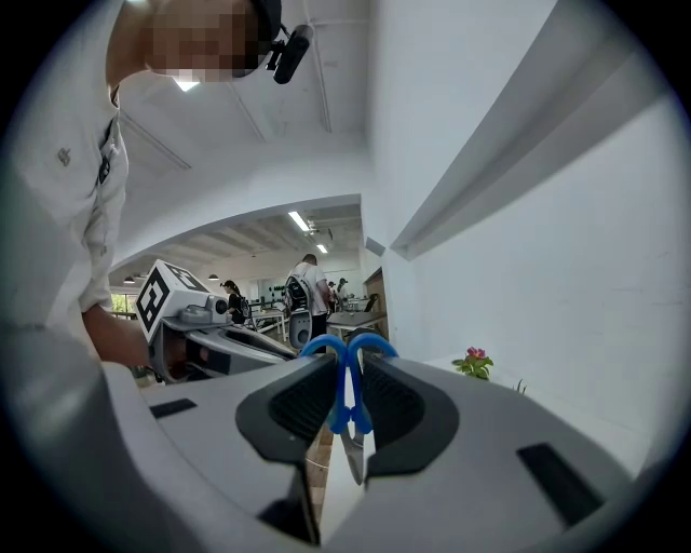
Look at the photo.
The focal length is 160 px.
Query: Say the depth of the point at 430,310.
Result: I'd estimate 106.4 cm.
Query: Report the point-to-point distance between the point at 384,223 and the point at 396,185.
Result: About 51.7 cm apart.
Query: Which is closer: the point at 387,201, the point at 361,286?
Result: The point at 387,201 is closer.
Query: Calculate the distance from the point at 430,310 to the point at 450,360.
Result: Best guess: 47.9 cm.
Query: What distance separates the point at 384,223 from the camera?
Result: Around 146.2 cm.
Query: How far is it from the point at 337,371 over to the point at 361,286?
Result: About 441.4 cm, straight-line.
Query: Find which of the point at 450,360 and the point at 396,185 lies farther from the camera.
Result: Farther: the point at 396,185
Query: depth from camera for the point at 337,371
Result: Roughly 10.7 cm.
